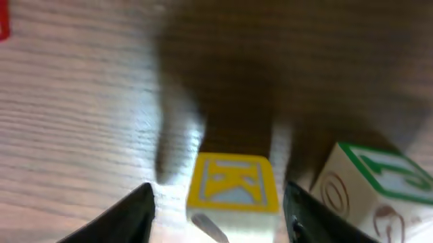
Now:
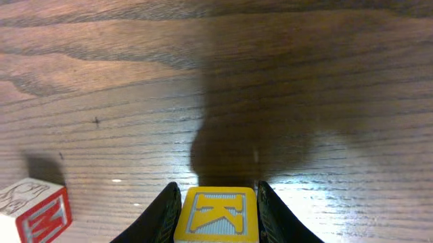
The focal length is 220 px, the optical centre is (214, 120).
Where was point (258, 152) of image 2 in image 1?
moved
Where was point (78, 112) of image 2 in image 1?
out of view
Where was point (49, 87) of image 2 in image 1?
out of view
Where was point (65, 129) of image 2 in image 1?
out of view
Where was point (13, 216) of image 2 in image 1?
out of view
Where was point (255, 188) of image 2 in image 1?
on the gripper
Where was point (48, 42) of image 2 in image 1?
out of view
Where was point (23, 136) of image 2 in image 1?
out of view
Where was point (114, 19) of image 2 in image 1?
out of view
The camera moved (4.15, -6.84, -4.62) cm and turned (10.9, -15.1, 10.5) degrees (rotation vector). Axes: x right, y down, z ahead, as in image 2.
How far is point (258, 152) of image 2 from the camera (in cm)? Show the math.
In image 1: it moved, so can't triangulate
Estimated depth ≈ 9.7 cm
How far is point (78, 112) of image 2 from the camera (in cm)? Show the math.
In image 1: out of view, so can't triangulate
Estimated depth ≈ 11.6 cm
